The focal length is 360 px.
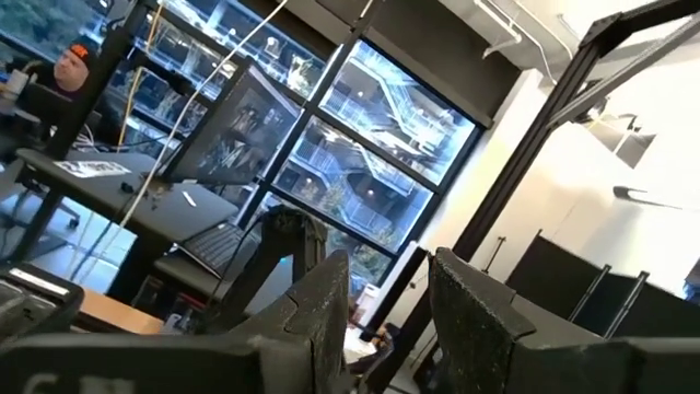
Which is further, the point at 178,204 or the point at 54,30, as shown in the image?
the point at 54,30

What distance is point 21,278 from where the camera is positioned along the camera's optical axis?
0.492 meters

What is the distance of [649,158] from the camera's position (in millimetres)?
3018

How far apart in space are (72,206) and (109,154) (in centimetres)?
163.2

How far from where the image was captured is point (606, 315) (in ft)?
7.093

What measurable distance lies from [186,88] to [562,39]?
2.966 metres

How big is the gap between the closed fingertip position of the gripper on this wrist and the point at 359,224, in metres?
3.582

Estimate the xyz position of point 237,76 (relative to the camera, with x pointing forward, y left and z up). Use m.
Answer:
(0.849, 0.278, 0.300)

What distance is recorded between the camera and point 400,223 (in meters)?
3.764

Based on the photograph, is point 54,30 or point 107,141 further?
point 54,30

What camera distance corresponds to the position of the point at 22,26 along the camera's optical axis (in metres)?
2.694

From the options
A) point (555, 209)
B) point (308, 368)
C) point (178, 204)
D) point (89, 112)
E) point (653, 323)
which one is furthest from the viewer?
point (555, 209)

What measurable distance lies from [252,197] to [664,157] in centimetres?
362.1

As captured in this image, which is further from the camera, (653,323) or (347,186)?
(347,186)

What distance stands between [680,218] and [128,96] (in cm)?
397.9

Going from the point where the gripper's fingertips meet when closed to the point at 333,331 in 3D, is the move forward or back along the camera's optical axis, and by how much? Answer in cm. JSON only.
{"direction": "back", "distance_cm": 3.4}

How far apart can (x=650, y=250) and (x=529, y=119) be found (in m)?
1.479

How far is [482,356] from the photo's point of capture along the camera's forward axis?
70 mm

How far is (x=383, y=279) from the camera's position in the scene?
12.522 feet

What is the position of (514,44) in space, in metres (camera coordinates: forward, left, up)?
(3.239, -1.487, 1.441)

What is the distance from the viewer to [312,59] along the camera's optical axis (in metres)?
3.267

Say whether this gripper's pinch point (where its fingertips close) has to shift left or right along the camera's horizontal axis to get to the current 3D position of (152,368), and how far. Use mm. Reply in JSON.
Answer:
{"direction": "left", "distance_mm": 31}

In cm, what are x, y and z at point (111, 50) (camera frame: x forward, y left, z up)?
(91.0, 63.0, 38.9)

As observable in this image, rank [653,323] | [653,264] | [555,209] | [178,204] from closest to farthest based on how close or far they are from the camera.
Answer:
[178,204]
[653,323]
[653,264]
[555,209]

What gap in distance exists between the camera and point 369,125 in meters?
3.491

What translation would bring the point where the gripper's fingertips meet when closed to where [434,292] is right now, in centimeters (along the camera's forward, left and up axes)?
(-1.2, -1.2, -0.6)

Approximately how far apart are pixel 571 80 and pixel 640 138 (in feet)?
10.540
